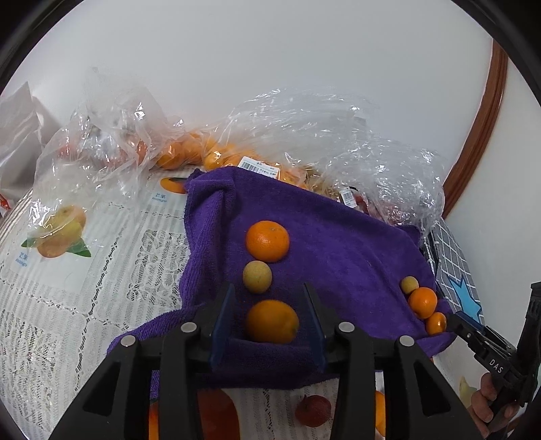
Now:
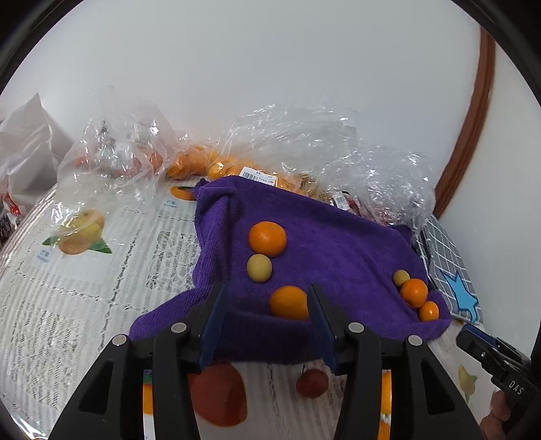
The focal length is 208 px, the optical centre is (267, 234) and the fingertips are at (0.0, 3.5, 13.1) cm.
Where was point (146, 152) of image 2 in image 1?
[133, 140]
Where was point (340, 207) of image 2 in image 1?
[347, 204]
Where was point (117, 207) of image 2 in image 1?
[100, 202]
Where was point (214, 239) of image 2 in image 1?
[204, 243]
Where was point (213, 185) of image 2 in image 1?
[207, 177]
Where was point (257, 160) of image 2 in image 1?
[259, 149]
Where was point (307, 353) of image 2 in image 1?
[308, 378]
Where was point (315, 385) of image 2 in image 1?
[317, 415]
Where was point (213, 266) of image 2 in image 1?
[201, 278]
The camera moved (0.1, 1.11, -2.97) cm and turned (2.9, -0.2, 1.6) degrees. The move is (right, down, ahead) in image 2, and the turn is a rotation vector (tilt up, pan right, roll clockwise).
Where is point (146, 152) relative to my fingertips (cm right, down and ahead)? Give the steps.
In image 1: (133, 140)
Lens distortion: too large to triangulate
Estimated depth ≈ 21.6 cm
Right of the camera ≈ -15.3 cm
Down from the camera ≈ -10.3 cm
From the fingertips = (right, down, depth) − fingertips = (-15.3, -10.3, 21.6) − (0.0, 3.5, 13.1) = (-15.3, -13.8, 8.5) cm
Between the fingers? no
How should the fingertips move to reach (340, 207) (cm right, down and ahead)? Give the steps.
In image 1: (347, 204)
Lens distortion: small
Without the rotation = (347, 204) rotated by (-2.9, 0.2, -1.6) degrees = (347, 212)
Disparity in x = 347 − 340 = 7 px, too small to triangulate
Estimated depth ≈ 34.8 cm
Right of the camera ≈ 12.8 cm
Down from the camera ≈ -4.7 cm
From the fingertips = (right, down, depth) − fingertips = (12.8, -4.7, 34.8) − (0.0, 3.5, 13.1) = (12.8, -8.2, 21.7) cm
Between the fingers? no
